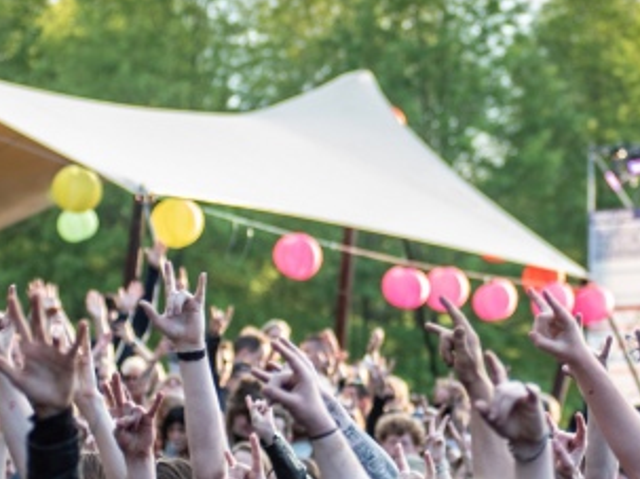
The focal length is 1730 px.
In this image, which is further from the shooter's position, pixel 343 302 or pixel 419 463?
pixel 343 302

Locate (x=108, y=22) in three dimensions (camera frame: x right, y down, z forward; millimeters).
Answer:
(-4124, -4253, 34490)

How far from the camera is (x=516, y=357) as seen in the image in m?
31.4

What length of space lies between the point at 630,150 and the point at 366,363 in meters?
12.1

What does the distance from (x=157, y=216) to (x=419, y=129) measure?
19479 millimetres

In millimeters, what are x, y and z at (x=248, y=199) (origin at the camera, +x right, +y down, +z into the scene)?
(-571, -319, 13938)

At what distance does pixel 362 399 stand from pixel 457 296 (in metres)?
7.40

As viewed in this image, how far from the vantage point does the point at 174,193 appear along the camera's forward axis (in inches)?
514

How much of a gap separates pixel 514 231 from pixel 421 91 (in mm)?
15216

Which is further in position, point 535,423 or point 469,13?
point 469,13

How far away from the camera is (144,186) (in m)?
12.9

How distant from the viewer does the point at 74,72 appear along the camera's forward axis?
109 feet

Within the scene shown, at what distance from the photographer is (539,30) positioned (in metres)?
35.5

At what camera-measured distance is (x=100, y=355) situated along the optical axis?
28.9 feet

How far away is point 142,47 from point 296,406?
29.5 metres

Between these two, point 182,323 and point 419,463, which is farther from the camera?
point 419,463

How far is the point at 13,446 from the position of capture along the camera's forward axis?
5.95 m

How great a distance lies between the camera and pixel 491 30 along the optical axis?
108 ft

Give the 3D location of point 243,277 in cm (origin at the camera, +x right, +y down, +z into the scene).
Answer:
(-130, 65, 2985)

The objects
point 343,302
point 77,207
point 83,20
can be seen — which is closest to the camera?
point 77,207

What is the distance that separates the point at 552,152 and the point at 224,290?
6.61 meters

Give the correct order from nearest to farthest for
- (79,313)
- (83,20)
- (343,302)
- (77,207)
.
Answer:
(77,207), (343,302), (79,313), (83,20)

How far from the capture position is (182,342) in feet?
16.4
